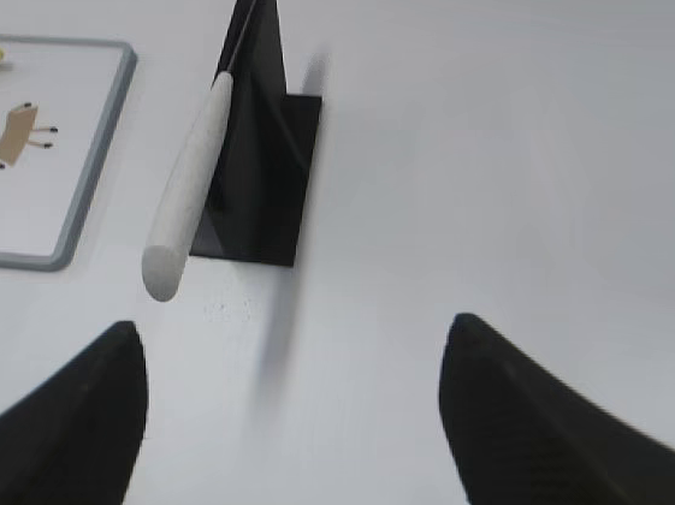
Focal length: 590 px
[request] What is the camera-frame offset (left/right, up/down, forward/back) of the handle at (175, 225) relative to the black stand at (253, 215)? Use centimeters. Use signs: + is right and down and forward.
[reply] (-2.5, 1.0, -13.0)
[request] Check this for me: is the handle wider than 3.7 centimeters?
[reply] No.
